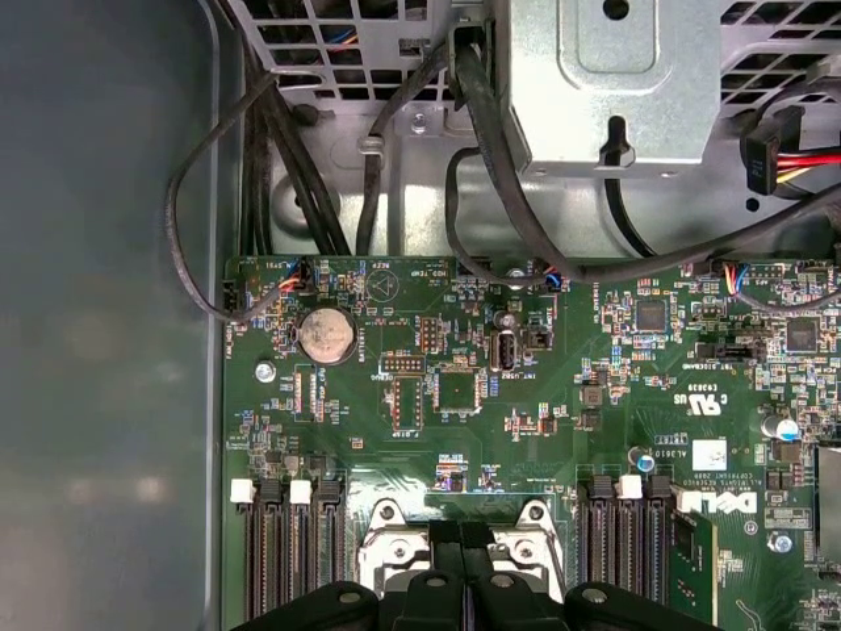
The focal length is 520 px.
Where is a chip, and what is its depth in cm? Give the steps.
Position in the image: (802, 334)
Edges: (802, 318), (802, 351)
Size in pixels = 351 - 318 = 33 px
Physical size: about 1.3 cm
Distance from the camera = focal length * physical size / size in pixels = 520 * 1.3 / 33 = 20.5 cm
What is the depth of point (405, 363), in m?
0.197
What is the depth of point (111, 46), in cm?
13.0
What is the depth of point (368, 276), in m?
0.198
